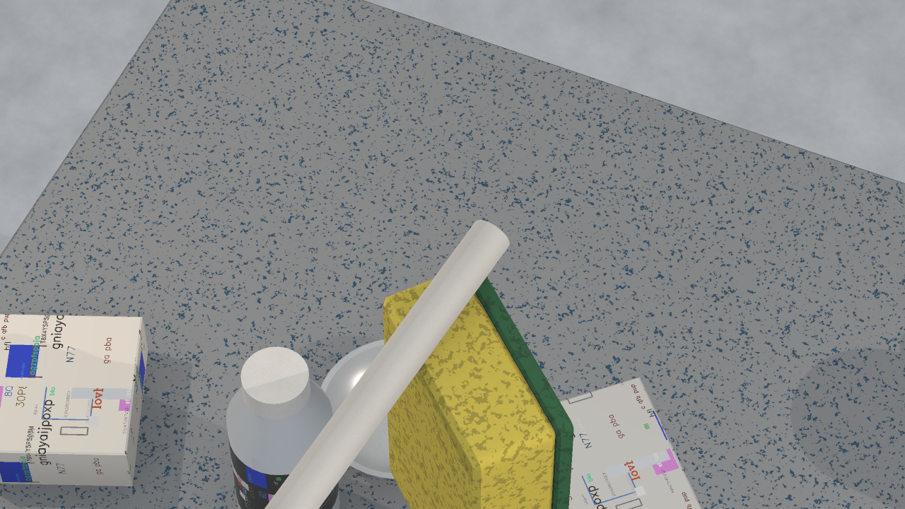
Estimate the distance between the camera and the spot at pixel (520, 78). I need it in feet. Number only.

4.7

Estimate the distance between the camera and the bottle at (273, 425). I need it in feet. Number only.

3.9

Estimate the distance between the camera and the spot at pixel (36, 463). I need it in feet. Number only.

4.1

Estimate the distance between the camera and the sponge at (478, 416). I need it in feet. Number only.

2.8

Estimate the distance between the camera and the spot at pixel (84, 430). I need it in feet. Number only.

4.1

